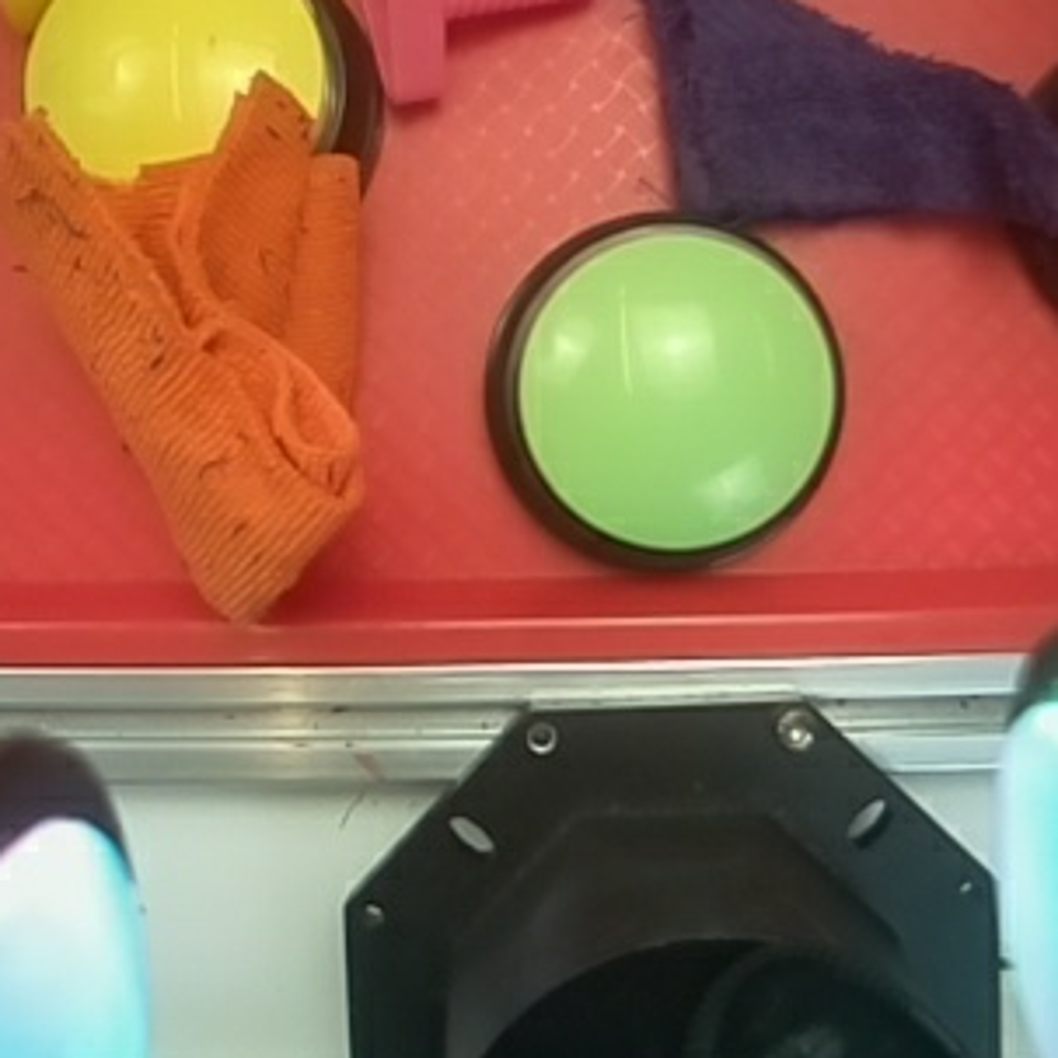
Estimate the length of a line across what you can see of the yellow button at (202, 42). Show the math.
Real span ~ 6.8 cm
Opposite edges: (27, 82), (316, 17)
Span in the image = sqrt((316 - 27)**2 + (82 - 17)**2) = 296 px
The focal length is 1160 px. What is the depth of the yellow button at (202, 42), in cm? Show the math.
Distance = focal length * real span / span in the image = 1160 * 6.8 / 296 = 26.6 cm
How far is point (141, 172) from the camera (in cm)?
24.4
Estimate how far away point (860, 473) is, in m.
0.288
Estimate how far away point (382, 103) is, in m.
0.289
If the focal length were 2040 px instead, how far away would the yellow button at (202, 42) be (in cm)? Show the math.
Distance = focal length * real span / span in the image = 2040 * 6.8 / 296 = 46.9 cm
